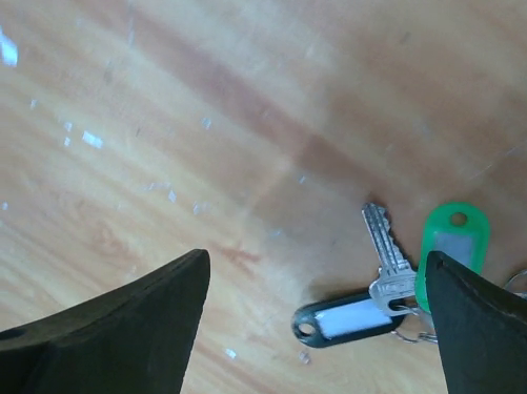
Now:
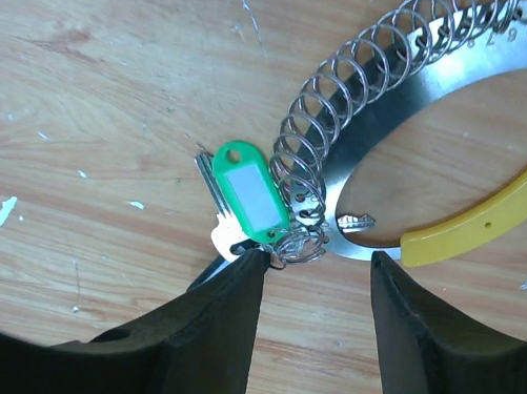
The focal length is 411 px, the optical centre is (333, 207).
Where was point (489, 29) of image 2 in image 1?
out of view
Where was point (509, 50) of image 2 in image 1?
out of view
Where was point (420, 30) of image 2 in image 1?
hidden
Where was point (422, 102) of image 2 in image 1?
out of view
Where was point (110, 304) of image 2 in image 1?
hidden
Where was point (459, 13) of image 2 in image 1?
out of view
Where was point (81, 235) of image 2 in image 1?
hidden
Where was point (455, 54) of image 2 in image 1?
out of view
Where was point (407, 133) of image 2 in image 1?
out of view
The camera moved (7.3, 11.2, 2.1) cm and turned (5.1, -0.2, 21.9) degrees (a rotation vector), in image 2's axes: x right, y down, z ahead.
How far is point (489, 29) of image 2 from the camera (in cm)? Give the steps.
Match in image 1: out of view, so can't triangulate
Depth ≈ 14.0 cm
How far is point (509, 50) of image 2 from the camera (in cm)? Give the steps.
Match in image 1: out of view, so can't triangulate
Depth ≈ 14.4 cm
